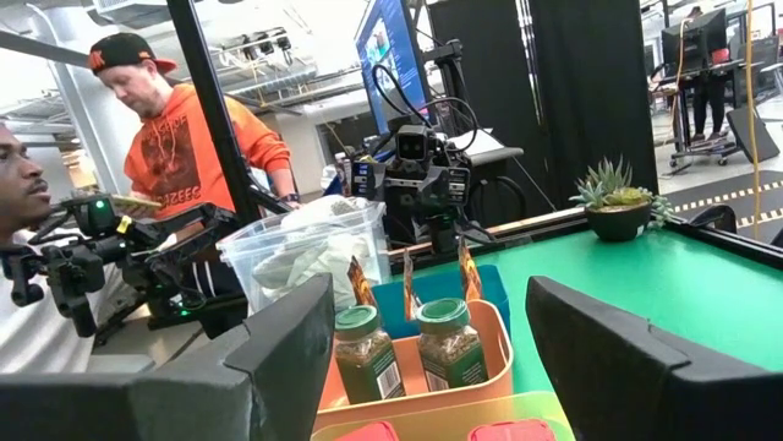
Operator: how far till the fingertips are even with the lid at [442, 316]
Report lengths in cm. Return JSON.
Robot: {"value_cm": 18.0}
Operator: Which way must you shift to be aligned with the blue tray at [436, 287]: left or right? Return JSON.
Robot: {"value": "right"}
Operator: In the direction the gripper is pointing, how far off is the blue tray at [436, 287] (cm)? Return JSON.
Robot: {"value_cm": 38.2}
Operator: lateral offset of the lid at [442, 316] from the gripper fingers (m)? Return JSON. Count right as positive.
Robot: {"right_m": 0.027}
